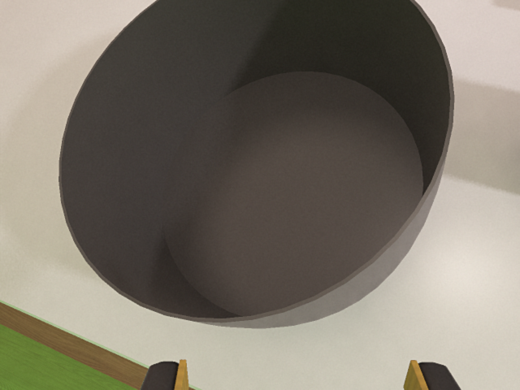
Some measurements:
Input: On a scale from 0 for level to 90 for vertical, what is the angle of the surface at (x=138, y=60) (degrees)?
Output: 89
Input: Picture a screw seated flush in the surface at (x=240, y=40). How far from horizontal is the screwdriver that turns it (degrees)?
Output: 5
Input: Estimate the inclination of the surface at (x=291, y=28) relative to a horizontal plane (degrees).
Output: 85
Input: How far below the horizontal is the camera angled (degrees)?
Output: 62
